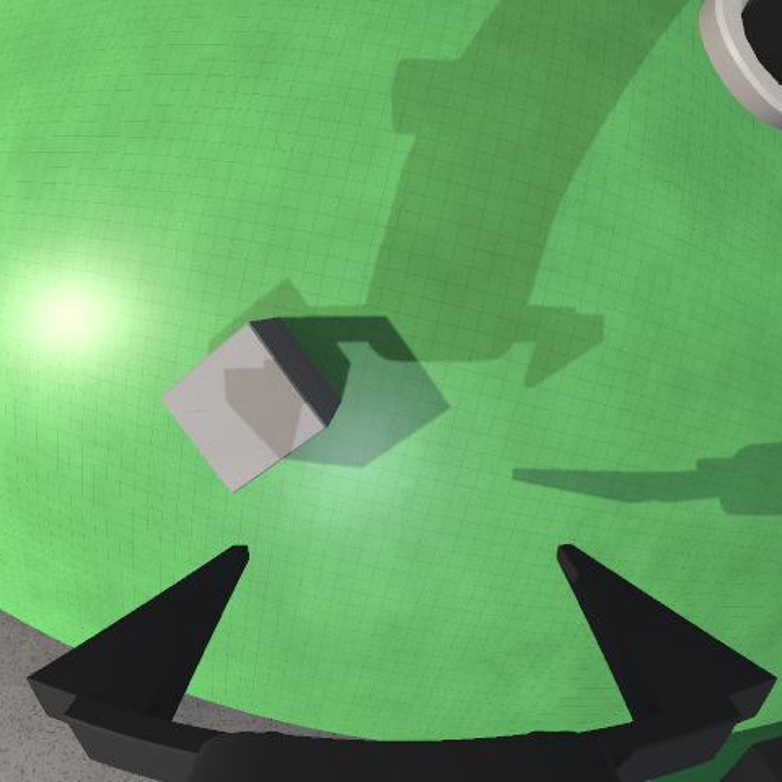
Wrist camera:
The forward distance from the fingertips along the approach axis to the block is 42 millimeters.
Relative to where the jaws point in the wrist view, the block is 32 millimeters up.
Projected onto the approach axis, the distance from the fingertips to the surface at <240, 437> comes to 42 millimeters.
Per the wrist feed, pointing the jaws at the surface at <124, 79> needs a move up.
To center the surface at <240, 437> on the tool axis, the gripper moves 56 millimeters to the left and 19 millimeters up.
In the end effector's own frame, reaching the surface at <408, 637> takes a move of 5 millimeters to the right, 104 millimeters down and 84 millimeters forward.
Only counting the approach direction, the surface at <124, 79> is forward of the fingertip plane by 89 millimeters.
